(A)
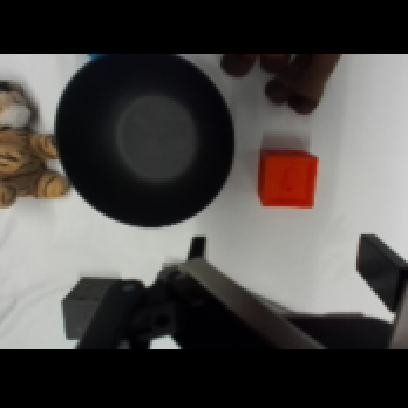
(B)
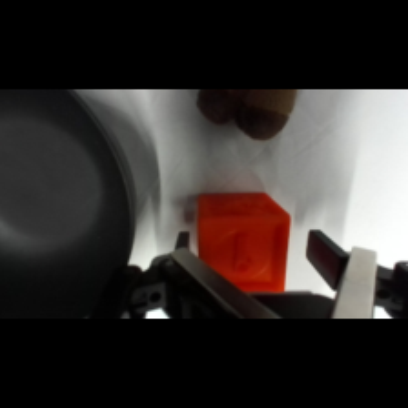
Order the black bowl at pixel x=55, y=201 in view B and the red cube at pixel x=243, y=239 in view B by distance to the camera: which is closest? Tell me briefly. That would be the red cube.
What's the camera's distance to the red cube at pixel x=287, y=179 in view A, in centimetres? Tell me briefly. It's about 29.5 centimeters away.
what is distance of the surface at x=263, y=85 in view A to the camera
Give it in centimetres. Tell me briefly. 31.5 centimeters, roughly.
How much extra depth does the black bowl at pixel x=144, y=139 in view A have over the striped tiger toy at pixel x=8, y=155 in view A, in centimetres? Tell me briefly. It's 5.0 centimeters deeper.
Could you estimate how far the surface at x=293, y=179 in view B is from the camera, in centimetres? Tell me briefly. Estimated at 16.9 centimeters.
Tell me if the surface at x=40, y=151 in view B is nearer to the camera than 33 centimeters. Yep
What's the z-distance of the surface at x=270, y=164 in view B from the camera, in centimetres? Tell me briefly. The surface at x=270, y=164 in view B sits about 16.5 centimeters away.
